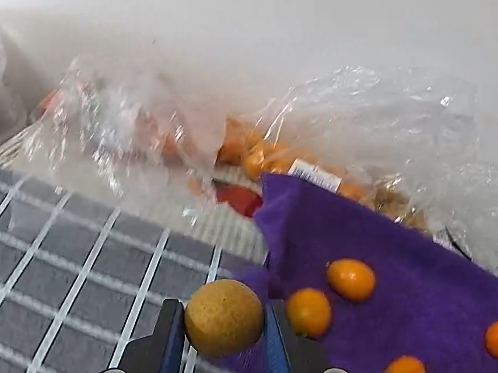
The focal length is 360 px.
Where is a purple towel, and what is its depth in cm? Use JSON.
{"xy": [431, 307], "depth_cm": 30.5}
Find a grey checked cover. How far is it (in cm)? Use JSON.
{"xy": [3, 281], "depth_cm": 20.0}
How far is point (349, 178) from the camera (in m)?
0.391
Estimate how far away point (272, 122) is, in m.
0.399
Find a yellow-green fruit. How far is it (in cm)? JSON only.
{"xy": [223, 315], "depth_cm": 10.9}
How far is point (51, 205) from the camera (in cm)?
25.5
